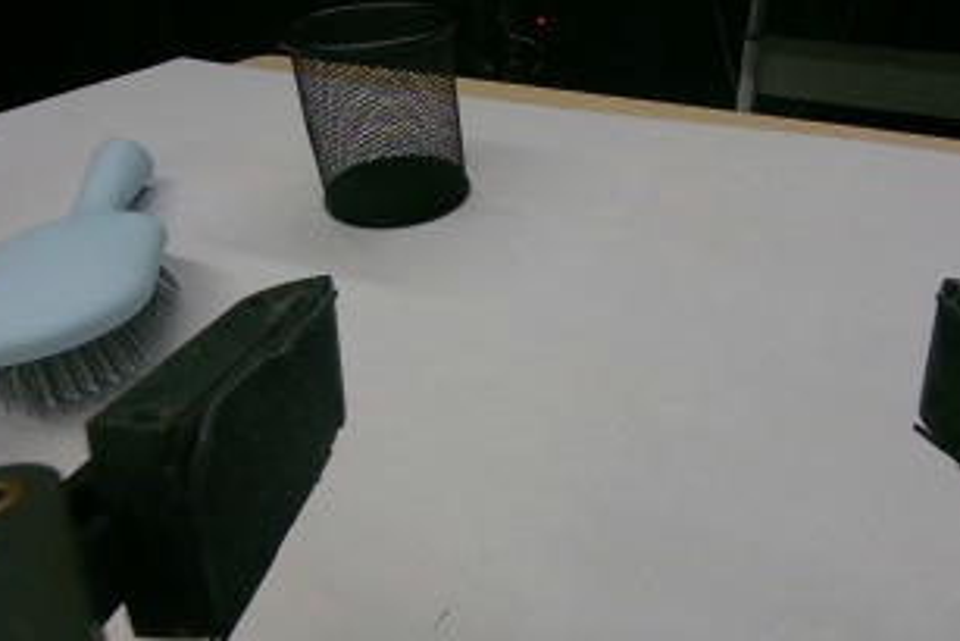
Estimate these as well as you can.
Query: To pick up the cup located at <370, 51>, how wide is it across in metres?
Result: 0.077
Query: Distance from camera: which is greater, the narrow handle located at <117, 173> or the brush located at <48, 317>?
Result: narrow handle
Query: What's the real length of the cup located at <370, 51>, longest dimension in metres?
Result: 0.124
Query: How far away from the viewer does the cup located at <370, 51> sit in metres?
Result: 0.311
